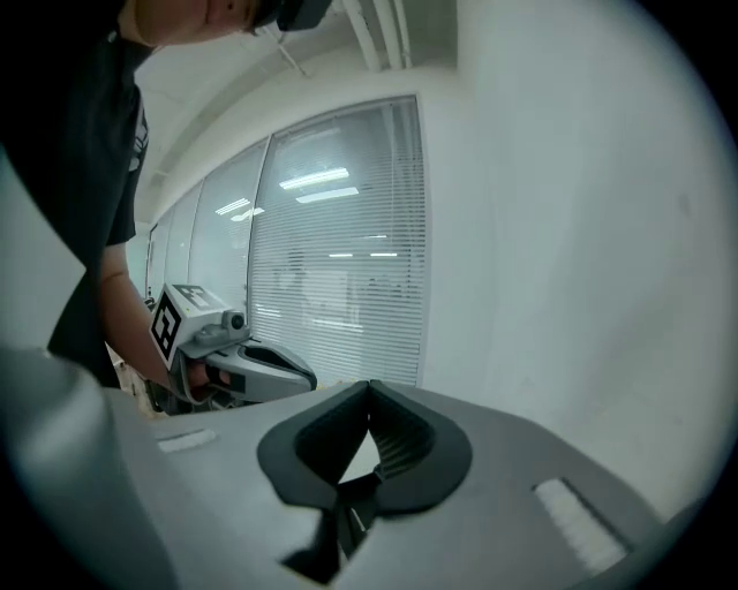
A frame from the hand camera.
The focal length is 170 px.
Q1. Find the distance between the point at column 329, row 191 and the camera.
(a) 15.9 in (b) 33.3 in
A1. b

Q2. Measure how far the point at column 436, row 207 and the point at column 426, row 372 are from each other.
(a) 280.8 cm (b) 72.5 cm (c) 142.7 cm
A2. b

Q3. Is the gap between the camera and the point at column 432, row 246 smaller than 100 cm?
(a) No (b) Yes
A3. b

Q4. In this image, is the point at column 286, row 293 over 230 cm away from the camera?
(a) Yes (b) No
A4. b

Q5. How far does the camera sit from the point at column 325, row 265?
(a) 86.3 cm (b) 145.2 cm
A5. a

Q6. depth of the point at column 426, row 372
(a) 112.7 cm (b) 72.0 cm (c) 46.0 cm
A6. b

